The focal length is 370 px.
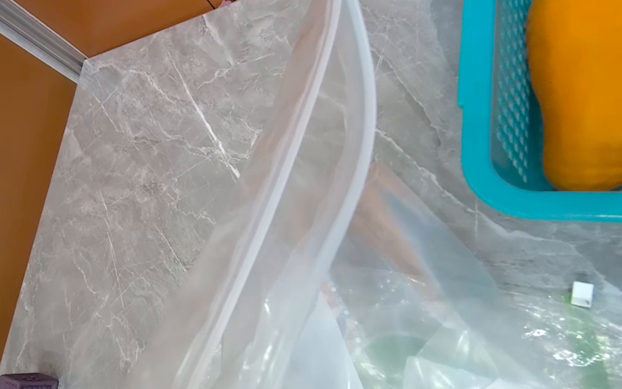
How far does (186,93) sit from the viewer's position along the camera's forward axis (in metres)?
0.51

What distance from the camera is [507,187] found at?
8.57 inches

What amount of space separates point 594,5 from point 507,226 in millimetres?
134

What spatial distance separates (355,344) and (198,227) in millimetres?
219

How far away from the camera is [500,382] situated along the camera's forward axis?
27.7 cm

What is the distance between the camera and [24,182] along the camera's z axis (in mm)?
584

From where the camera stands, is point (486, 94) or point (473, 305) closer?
point (486, 94)

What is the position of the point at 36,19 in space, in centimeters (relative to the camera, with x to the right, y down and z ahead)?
(-48.6, -29.1, 59.7)

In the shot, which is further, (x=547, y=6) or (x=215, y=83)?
(x=215, y=83)

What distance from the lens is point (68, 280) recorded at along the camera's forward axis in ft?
1.61

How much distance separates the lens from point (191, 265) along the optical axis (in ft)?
1.35

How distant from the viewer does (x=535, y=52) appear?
0.970ft

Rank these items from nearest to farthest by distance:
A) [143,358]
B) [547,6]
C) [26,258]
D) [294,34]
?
[547,6] → [143,358] → [294,34] → [26,258]

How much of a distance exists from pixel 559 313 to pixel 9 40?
2.697ft

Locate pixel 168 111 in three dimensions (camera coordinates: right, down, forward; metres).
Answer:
(-0.207, -0.112, 0.513)

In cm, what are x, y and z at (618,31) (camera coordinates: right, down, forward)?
(16.9, -8.4, 26.4)

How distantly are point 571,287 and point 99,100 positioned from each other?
0.66 m

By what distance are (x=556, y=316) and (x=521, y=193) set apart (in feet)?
0.38

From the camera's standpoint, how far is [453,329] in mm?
293

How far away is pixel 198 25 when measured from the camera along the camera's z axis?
1.783 ft

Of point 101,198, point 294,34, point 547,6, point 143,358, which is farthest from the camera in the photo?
point 101,198

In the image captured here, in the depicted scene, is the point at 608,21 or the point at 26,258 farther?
the point at 26,258

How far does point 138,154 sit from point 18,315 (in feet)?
1.08
